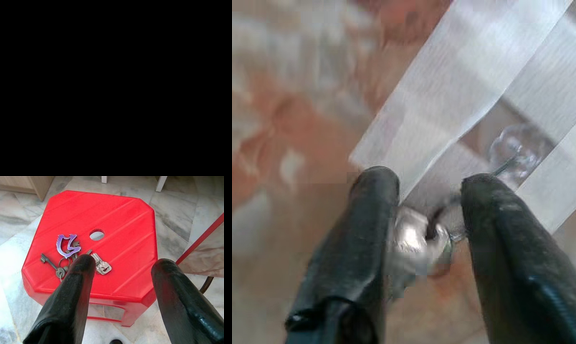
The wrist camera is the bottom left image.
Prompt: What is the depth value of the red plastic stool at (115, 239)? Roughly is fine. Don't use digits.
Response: thirty-one centimetres

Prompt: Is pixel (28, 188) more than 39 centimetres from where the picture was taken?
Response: yes

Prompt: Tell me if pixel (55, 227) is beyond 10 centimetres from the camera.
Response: yes

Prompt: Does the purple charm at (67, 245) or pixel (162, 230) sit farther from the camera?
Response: pixel (162, 230)

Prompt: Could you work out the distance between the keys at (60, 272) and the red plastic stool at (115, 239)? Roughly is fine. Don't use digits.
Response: thirteen centimetres

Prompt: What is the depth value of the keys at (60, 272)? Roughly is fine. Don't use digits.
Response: twenty-six centimetres

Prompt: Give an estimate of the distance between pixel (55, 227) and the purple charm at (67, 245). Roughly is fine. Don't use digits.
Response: six centimetres

